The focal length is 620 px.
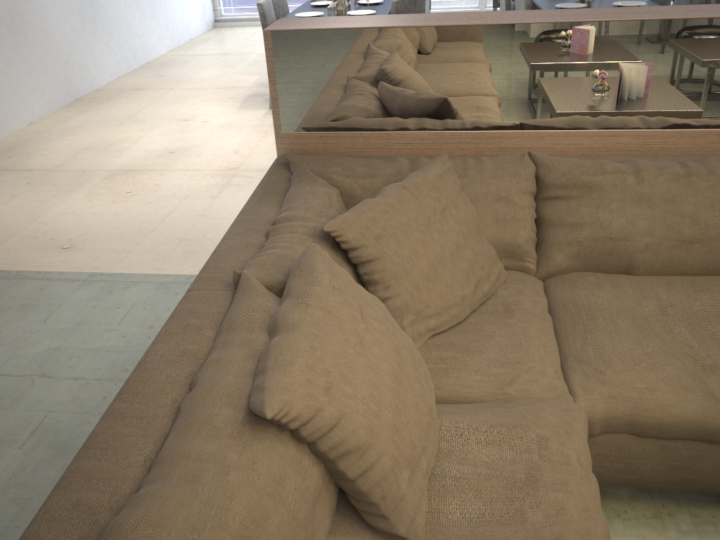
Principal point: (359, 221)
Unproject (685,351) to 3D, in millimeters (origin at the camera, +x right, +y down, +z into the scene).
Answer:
(725, 291, 1383)

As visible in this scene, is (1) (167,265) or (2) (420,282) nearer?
(2) (420,282)

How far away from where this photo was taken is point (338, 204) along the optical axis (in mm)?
1620

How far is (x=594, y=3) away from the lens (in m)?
4.46

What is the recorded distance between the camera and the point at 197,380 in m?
1.02

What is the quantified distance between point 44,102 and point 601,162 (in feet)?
14.7

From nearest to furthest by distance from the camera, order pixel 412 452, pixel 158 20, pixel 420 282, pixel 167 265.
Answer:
1. pixel 412 452
2. pixel 420 282
3. pixel 167 265
4. pixel 158 20

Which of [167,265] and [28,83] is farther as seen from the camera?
[28,83]

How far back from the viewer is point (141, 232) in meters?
2.95

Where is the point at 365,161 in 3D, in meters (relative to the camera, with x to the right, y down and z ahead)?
(0.02, -0.17, 1.82)

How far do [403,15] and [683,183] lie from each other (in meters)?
0.96

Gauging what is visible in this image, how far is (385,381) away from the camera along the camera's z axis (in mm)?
1075

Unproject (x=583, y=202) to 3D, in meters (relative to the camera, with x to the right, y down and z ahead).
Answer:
(0.60, -0.05, 1.68)

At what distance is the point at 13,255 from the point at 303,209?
6.25 feet

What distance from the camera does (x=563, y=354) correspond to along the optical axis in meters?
1.44

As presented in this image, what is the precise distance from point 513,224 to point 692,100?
0.67 metres

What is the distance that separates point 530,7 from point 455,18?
2.62 m

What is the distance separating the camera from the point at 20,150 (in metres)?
4.12

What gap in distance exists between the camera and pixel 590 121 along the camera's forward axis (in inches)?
73.5

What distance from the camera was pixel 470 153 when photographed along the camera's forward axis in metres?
1.96

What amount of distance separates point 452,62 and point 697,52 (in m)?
0.68

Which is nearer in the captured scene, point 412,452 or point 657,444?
point 412,452

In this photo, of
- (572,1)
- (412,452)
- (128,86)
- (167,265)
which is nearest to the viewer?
(412,452)
